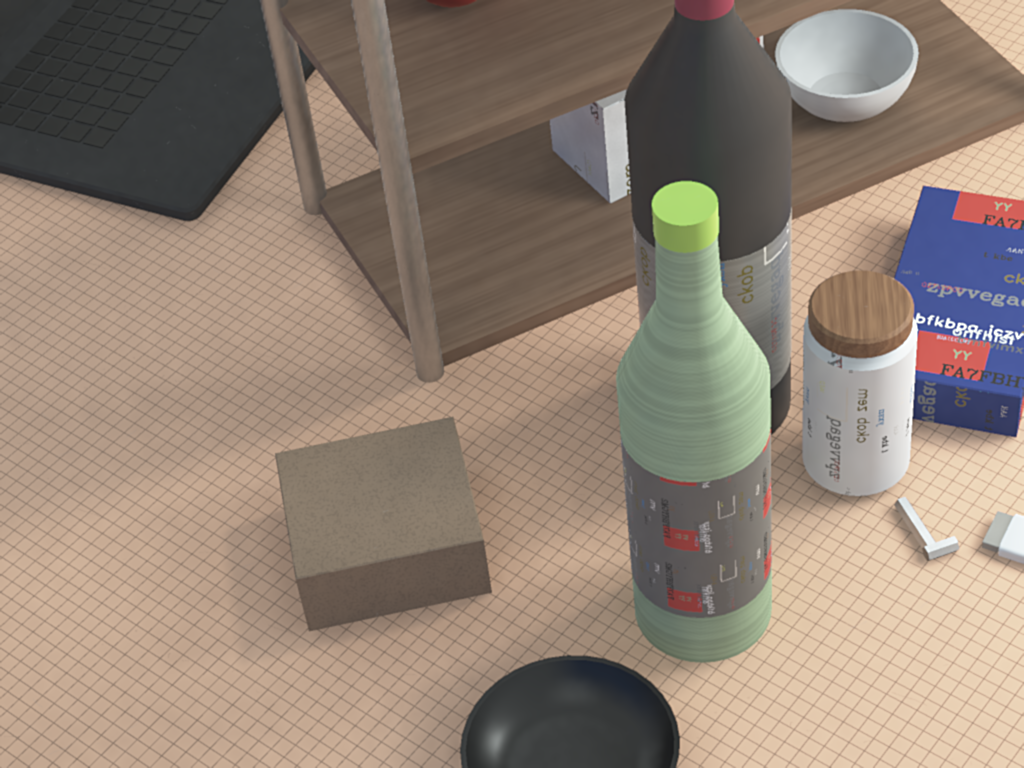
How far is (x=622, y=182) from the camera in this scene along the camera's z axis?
144.4cm

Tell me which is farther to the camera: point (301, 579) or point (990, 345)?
point (990, 345)

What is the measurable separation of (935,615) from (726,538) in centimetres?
15.4

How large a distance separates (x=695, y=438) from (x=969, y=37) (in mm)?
579

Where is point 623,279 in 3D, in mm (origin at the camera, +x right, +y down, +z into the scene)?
(70, -66, 1403)

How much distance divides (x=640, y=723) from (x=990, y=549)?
0.227 meters

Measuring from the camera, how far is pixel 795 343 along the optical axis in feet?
4.477

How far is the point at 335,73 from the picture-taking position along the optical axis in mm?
1315

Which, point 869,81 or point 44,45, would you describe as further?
point 44,45

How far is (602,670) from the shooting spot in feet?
3.888

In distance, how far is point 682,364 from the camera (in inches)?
41.65

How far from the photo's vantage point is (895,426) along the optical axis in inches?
48.61

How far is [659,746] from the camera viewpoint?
115.6cm

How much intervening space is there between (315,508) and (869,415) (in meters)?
0.312

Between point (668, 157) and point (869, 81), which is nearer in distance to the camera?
point (668, 157)

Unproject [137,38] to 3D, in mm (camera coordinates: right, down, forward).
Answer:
(-273, -252, 1618)

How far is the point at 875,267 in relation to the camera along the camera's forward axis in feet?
4.606
